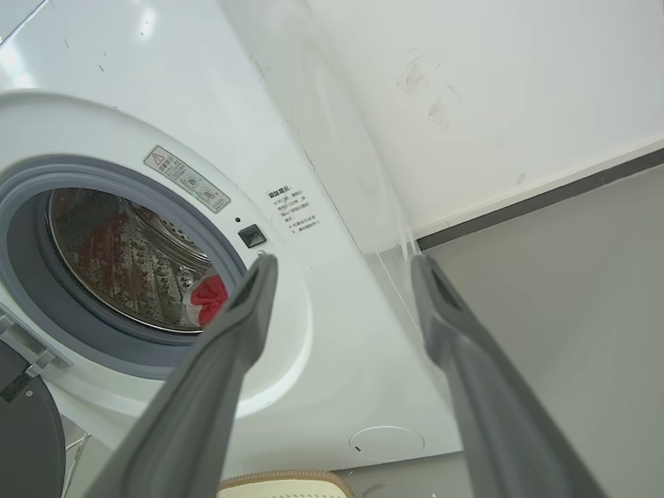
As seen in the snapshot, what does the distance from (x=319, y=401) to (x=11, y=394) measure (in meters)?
0.426

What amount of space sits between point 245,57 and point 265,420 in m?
0.487

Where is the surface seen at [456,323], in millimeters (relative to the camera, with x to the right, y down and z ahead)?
(30, 18, 83)

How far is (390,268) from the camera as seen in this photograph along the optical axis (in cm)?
44.4

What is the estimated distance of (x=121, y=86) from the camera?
27.3 centimetres

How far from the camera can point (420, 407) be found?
0.475 meters

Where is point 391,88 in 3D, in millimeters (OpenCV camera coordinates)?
(146, -398, 841)

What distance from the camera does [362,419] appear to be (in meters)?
0.501

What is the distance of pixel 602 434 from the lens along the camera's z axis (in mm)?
472

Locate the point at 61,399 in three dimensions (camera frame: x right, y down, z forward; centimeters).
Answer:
(-43.9, 24.5, 55.0)

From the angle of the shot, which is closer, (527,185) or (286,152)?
(286,152)

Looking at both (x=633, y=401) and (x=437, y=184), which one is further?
(x=437, y=184)

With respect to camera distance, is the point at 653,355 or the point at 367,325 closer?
the point at 367,325

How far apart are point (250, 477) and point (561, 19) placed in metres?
1.072

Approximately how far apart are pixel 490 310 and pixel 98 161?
29.85 inches

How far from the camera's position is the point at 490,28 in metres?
0.740

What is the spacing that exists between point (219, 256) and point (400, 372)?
263 millimetres

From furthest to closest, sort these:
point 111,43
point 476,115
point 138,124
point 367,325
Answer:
point 476,115 → point 367,325 → point 138,124 → point 111,43

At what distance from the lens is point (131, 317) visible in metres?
0.593

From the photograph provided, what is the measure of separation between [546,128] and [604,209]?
0.248 meters

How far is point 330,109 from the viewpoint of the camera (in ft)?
1.538

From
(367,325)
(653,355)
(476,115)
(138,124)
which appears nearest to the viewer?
(138,124)

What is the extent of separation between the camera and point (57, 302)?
49.9 centimetres
